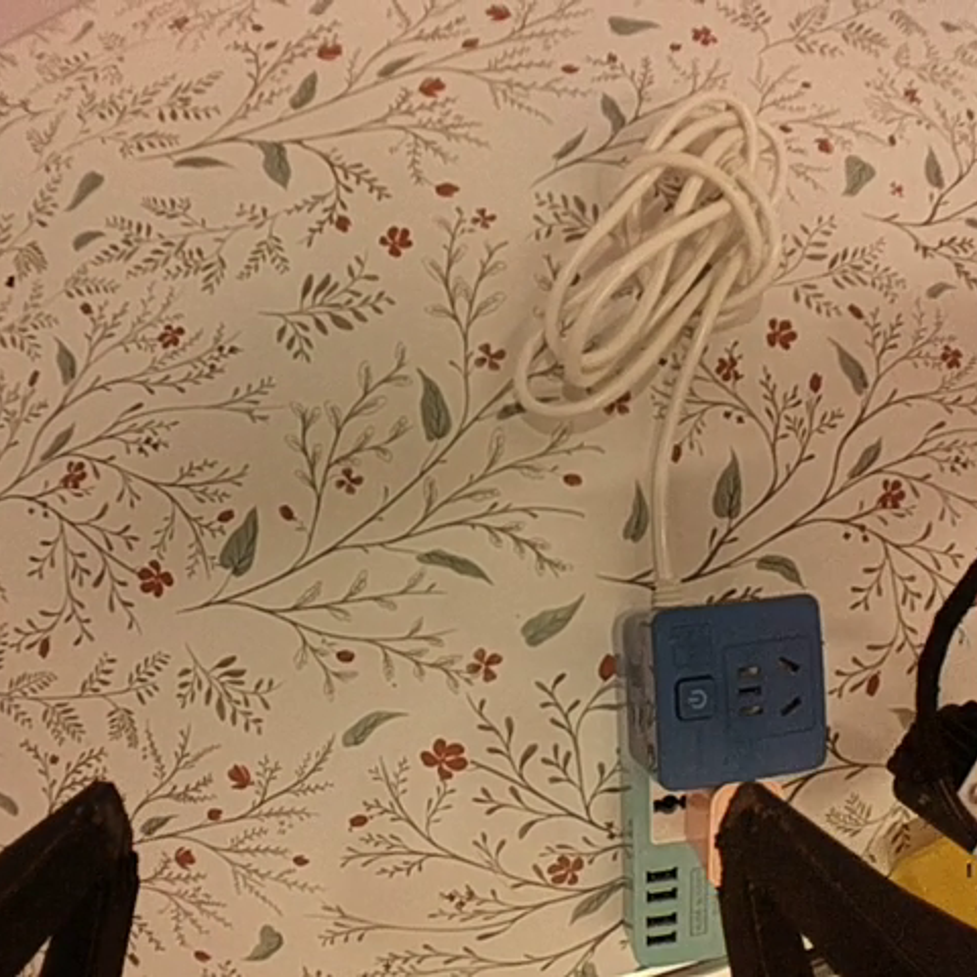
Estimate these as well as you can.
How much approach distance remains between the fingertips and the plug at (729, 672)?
9.3 centimeters more.

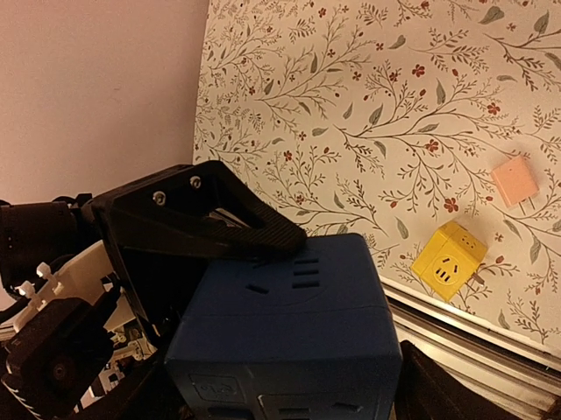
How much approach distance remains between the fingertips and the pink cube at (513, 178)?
16.2 centimeters more.

